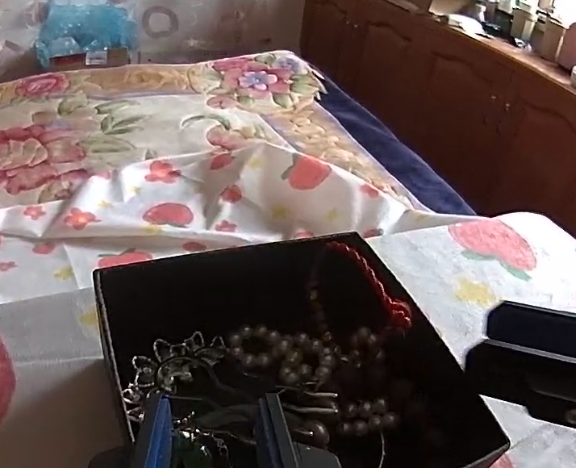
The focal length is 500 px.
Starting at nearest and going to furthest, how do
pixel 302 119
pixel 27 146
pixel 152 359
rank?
pixel 152 359 < pixel 27 146 < pixel 302 119

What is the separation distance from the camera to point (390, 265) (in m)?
0.32

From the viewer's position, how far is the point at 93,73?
3.895 ft

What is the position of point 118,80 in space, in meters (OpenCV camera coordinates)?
(-0.419, -0.401, 1.174)

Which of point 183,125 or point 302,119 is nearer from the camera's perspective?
point 183,125

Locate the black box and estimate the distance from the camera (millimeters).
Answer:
(442, 463), 183 millimeters

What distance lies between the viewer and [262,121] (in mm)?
1136

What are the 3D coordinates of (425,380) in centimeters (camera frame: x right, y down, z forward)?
(6.0, 6.1, 20.0)

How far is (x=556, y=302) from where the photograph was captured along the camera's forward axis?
326 mm

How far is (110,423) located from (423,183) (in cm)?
92.6

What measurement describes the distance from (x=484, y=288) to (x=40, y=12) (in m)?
1.89

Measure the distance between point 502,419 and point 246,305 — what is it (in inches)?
5.92

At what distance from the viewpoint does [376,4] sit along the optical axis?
174.6 centimetres

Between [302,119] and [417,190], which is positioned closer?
[417,190]

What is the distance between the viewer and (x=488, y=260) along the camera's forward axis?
349 mm

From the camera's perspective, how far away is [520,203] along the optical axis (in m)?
1.38

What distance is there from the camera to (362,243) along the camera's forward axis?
238 millimetres

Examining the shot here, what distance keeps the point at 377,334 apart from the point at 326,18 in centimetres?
205.2

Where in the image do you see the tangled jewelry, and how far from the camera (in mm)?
(296, 367), 226 mm
